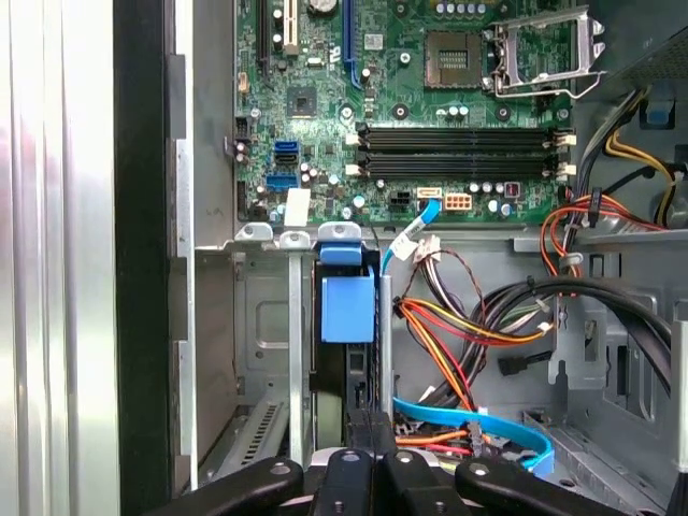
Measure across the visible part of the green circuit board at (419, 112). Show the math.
Real size ≈ 24.2 cm
Endpoints: (235, 112), (569, 112)
Size in the image = 569 - 235 = 334 px
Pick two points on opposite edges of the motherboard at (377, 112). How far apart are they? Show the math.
Real size ≈ 24.3 cm
Endpoints: (235, 112), (570, 112)
Size in the image = 570 - 235 = 335 px
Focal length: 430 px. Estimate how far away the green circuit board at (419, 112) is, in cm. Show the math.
Distance from the camera = focal length · real size / size in the image = 430 · 24.2 / 334 = 31.2 cm
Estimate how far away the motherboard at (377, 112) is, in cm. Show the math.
Distance from the camera = focal length · real size / size in the image = 430 · 24.3 / 335 = 31.2 cm
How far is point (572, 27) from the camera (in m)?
0.296
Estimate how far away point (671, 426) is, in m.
0.172
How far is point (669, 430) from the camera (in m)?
0.173
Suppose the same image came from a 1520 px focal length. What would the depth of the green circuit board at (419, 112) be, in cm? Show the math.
Distance from the camera = focal length · real size / size in the image = 1520 · 24.2 / 334 = 110.1 cm
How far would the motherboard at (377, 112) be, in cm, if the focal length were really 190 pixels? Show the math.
Distance from the camera = focal length · real size / size in the image = 190 · 24.3 / 335 = 13.8 cm
